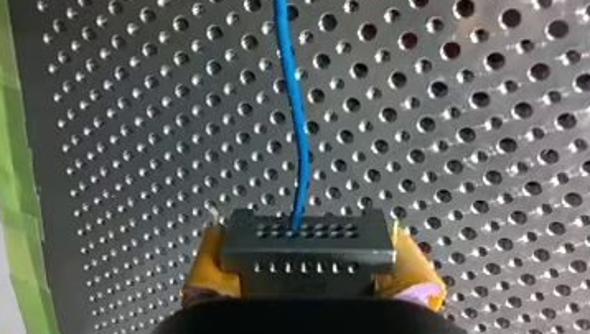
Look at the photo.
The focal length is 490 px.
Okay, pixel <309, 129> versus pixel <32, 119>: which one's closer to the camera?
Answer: pixel <309, 129>
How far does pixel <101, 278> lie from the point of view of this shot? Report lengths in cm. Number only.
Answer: 42.5
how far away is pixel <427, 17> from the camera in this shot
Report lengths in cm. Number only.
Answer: 22.9
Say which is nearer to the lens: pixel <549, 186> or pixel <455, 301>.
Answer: pixel <549, 186>
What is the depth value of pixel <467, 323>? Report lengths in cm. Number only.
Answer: 31.9
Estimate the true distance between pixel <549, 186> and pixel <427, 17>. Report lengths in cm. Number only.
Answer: 10.8
